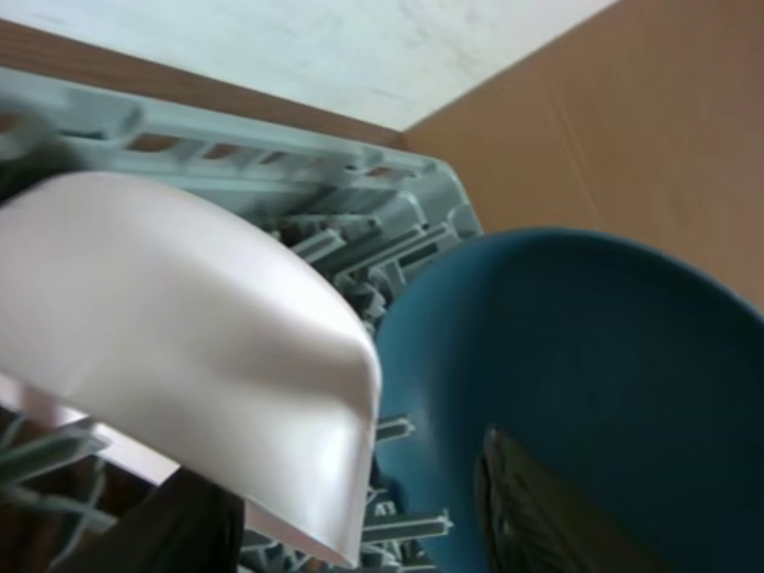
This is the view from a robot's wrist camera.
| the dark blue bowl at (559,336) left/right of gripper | right |
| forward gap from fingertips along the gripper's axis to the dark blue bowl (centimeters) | 14.0 |
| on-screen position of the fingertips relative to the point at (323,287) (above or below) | below |
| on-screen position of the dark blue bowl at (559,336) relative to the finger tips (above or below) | above |
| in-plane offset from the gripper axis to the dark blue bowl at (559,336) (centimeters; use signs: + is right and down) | 9.7, 5.2 |
